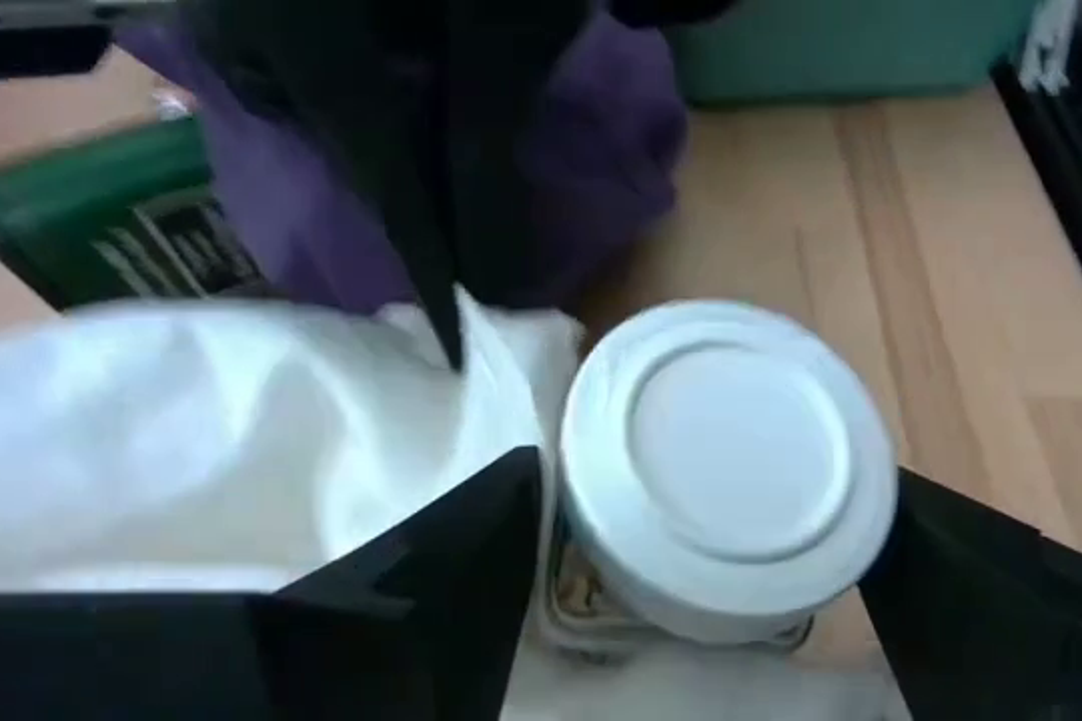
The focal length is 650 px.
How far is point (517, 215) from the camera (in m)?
0.143
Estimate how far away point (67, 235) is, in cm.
17.1
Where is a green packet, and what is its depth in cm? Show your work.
Pixel: (99, 219)
Edge pixels: (86, 143), (130, 295)
Span in pixels = √((130 - 86)² + (295 - 143)²) = 158 px
Real span ≈ 4.3 cm
Distance = focal length × real span / span in pixels = 650 × 4.3 / 158 = 17.7 cm
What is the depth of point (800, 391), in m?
0.091
